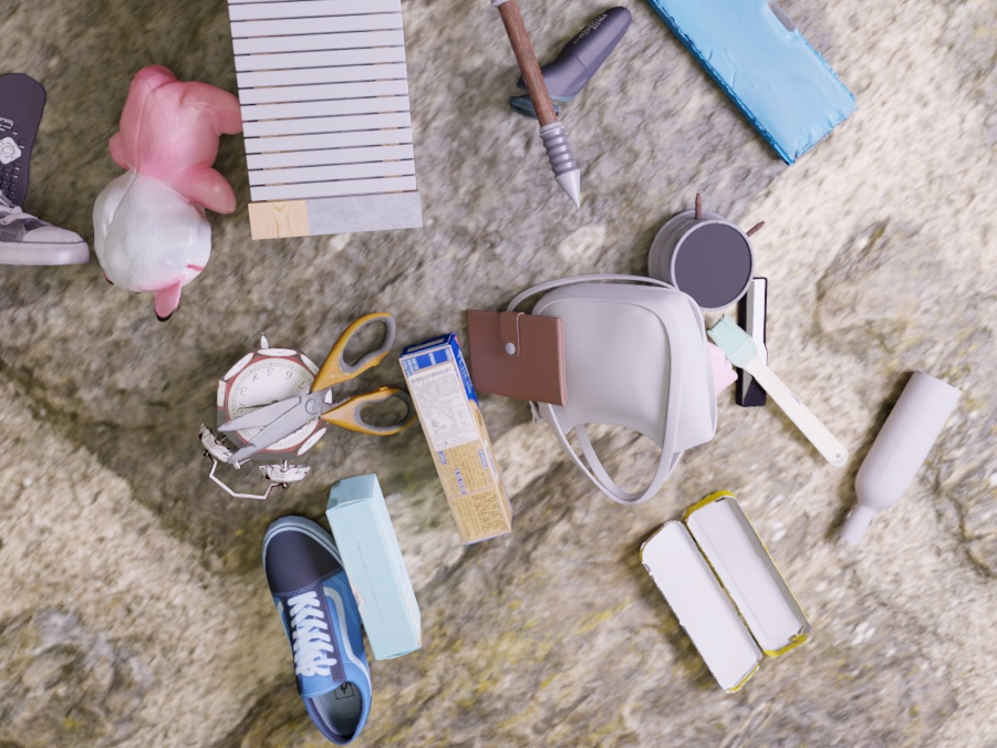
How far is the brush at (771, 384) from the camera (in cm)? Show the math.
Edges: (715, 323), (847, 459)
Real size across the line of sight ≈ 19.8 cm
Size in the image = √((847 - 715)² + (459 - 323)²) = 190 px
Focal length ≈ 1020 px
Depth = focal length × real size / size in the image = 1020 × 19.8 / 190 = 106.3 cm
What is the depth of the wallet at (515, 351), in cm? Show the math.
Edges: (470, 357), (564, 357)
Real size across the line of sight ≈ 9.2 cm
Size in the image = 564 - 470 = 94 px
Depth = focal length × real size / size in the image = 1020 × 9.2 / 94 = 99.8 cm
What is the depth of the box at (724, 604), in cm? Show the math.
Edges: (690, 506), (783, 654)
Real size across the line of sight ≈ 19.0 cm
Size in the image = √((783 - 690)² + (654 - 506)²) = 175 px
Depth = focal length × real size / size in the image = 1020 × 19.0 / 175 = 110.7 cm
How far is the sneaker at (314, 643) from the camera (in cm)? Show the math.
Edges: (288, 515), (353, 741)
Real size across the line of sight ≈ 23.9 cm
Size in the image = √((353 - 288)² + (741 - 515)²) = 235 px
Depth = focal length × real size / size in the image = 1020 × 23.9 / 235 = 103.7 cm
